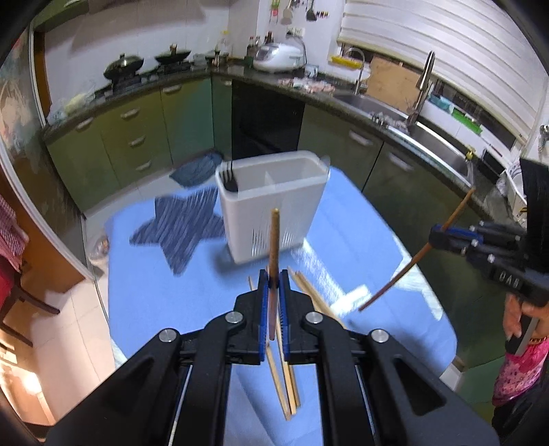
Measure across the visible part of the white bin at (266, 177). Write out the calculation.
Physical span: about 13.6 cm
Edge pixels: (222, 214), (321, 196)
Span in the image = sqrt((321 - 222)^2 + (214 - 196)^2) = 101 px
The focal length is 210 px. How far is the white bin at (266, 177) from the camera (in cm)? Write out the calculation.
Distance from the camera = focal length * physical span / span in the image = 210 * 13.6 / 101 = 28.3 cm
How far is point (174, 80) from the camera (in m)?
1.063
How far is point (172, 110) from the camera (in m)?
1.224
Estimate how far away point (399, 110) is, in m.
0.900
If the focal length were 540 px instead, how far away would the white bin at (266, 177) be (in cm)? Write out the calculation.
Distance from the camera = focal length * physical span / span in the image = 540 * 13.6 / 101 = 72.7 cm
